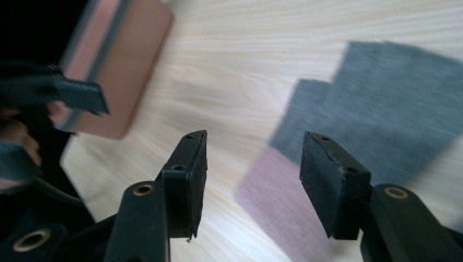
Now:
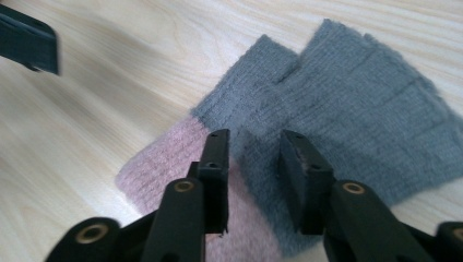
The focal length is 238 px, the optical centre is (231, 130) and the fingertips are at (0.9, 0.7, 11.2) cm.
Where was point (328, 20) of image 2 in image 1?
[348, 43]
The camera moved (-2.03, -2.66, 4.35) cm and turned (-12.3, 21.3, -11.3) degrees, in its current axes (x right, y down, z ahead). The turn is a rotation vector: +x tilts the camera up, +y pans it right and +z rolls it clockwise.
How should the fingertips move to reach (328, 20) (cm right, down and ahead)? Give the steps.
In image 1: (348, 43)
Lens distortion: small
With the camera's turn undone = (348, 43) rotated by (12.3, -21.3, 11.3) degrees = (276, 10)
Parallax in x = 276 − 328 = -52 px
Pixels from centre = 276 − 231 = 45 px
Depth = (focal length × move right − pixels from centre × move ahead) / parallax = (238 × (-2.03) − 45 × 4.35) / (-52) = (-483.14 − 195.75) / (-52) = -678.89 / (-52) = 13.1 cm
Right of the camera ≈ 5.4 cm
Down from the camera ≈ -6.2 cm
Offset = (right, down, depth) − fingertips = (5.4, -6.2, 13.1) − (0.9, 0.7, 11.2) = (4.5, -6.9, 1.9) cm
Would closing now pinch that exact spot? no
